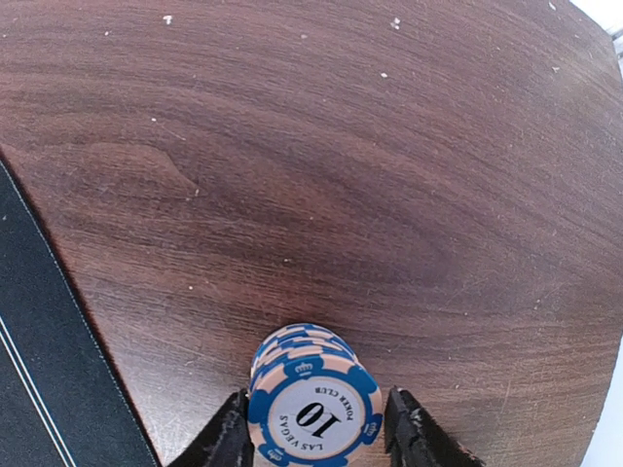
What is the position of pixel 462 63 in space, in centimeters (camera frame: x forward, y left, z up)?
(14.7, -7.7, 8.8)

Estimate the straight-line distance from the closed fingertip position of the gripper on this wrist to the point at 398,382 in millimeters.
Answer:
51

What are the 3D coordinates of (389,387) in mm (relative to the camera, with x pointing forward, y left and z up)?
(128, -31, -67)

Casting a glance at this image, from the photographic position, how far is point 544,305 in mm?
145

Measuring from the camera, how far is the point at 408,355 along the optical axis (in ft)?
0.43

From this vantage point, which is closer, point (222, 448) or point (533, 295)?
point (222, 448)

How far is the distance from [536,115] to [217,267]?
0.610 feet

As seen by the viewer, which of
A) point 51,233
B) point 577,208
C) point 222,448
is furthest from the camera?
point 577,208

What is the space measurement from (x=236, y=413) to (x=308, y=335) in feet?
0.13

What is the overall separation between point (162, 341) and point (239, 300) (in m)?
0.04

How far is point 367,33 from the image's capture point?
0.455 ft

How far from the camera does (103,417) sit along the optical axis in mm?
105

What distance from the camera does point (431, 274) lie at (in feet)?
0.44

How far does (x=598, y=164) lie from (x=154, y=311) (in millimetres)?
266

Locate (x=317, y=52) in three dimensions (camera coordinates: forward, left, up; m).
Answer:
(0.134, -0.001, 0.081)

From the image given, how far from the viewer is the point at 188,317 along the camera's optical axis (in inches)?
4.63

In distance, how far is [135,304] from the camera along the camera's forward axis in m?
0.11

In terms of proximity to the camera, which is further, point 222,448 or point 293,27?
point 293,27

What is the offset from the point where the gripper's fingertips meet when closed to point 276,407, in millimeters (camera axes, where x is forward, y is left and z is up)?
(-13, 12, 8)

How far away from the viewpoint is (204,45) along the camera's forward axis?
126 mm

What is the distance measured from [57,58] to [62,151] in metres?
0.05

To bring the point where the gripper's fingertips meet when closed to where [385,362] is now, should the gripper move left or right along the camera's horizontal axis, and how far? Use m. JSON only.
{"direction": "right", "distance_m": 0.027}

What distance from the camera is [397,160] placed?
0.445 ft

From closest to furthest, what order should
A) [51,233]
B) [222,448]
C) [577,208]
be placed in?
[222,448]
[51,233]
[577,208]

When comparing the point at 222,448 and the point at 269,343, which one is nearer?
the point at 222,448

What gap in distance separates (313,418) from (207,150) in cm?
10.3

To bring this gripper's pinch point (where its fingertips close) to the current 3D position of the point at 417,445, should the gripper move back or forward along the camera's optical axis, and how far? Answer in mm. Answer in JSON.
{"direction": "back", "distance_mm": 30}
